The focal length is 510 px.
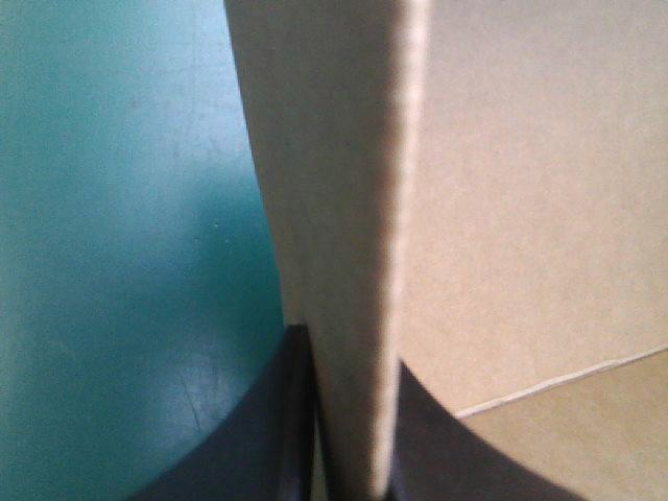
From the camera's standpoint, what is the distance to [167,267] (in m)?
0.281

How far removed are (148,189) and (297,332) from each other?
197 millimetres

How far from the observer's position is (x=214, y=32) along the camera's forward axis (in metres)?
0.290

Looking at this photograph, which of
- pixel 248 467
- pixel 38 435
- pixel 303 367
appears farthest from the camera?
pixel 38 435

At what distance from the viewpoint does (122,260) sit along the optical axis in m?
0.275

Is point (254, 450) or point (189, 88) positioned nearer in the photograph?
point (254, 450)

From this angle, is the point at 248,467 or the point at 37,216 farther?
the point at 37,216

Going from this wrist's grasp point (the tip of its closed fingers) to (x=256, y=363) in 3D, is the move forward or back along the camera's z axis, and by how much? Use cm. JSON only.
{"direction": "forward", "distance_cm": 17.4}

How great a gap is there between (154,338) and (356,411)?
0.749ft

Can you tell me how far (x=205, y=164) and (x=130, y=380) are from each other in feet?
0.401

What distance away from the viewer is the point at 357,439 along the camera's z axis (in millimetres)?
77

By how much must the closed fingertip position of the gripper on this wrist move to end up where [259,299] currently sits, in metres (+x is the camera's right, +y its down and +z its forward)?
(-0.042, 0.011, 0.175)

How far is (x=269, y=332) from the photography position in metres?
0.296

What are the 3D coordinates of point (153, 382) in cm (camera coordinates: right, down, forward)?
(-9.5, 8.5, 27.9)

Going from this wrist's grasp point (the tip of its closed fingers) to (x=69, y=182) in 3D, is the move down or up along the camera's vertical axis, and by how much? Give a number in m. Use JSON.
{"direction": "up", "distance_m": 0.053}

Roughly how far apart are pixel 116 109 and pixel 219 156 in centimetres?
5.8

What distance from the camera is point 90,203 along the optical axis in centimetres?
27.1

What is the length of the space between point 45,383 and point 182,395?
0.067 m

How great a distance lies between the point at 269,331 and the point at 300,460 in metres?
0.232

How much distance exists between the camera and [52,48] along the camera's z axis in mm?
267

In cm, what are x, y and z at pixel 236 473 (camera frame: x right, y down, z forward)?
(-1.2, 3.1, 6.4)

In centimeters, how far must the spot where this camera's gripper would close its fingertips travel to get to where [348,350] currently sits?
4.6

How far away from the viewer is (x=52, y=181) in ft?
0.875

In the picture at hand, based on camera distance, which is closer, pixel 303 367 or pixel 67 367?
pixel 303 367

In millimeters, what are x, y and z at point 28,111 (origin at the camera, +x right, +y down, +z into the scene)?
(-153, -57, 264)

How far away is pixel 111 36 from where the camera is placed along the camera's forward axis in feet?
0.903

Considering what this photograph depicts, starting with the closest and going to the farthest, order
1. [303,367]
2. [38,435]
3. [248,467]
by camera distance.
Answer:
[248,467] → [303,367] → [38,435]
